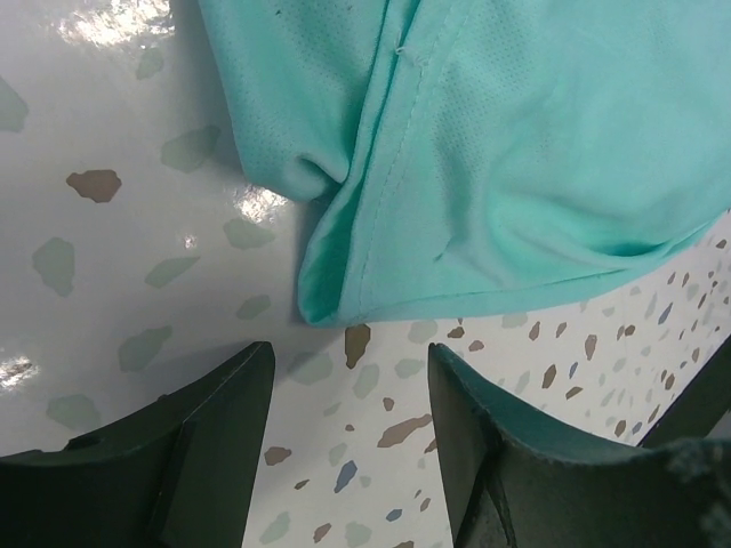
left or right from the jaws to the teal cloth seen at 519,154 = right
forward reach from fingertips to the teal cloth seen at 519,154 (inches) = 1.9
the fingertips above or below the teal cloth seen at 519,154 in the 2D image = below
